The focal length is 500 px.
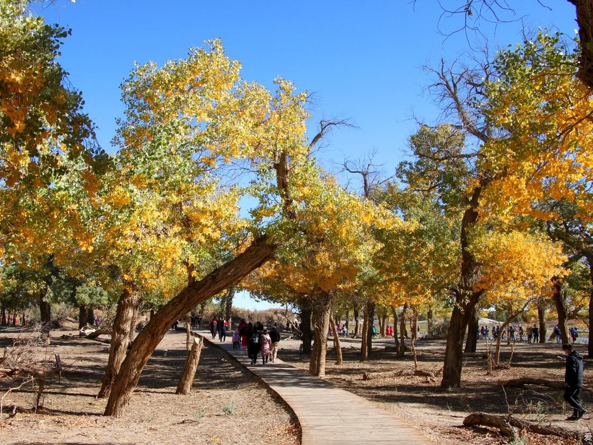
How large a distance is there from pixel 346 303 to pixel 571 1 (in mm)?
20551

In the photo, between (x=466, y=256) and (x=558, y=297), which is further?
(x=558, y=297)

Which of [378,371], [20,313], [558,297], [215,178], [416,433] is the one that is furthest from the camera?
[20,313]

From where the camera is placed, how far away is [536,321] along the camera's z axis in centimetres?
4956

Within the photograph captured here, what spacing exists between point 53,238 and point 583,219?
33.3 ft

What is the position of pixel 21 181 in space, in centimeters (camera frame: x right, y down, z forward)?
(-416, -62, 753)

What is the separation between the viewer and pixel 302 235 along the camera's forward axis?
29.6 ft

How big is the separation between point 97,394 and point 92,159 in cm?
1079

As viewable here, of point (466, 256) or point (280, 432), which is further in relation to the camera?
point (466, 256)

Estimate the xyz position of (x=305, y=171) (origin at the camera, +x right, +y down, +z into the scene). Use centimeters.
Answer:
(17, -97, 955)

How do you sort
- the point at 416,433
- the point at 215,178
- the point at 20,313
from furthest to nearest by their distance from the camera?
the point at 20,313
the point at 215,178
the point at 416,433

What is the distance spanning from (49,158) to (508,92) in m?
5.73

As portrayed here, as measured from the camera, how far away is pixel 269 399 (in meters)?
12.6

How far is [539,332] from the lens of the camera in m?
41.2

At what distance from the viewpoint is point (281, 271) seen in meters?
18.5

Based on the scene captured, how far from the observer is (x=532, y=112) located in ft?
21.4

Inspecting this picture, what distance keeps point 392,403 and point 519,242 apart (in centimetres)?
579

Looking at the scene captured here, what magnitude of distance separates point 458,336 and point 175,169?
9.62m

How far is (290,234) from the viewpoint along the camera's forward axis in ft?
28.4

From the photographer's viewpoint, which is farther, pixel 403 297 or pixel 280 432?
pixel 403 297

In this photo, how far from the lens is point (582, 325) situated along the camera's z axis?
59.6 metres

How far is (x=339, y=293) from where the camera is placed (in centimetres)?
1943

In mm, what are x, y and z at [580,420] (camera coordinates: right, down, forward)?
(5256, 3660, 9424)
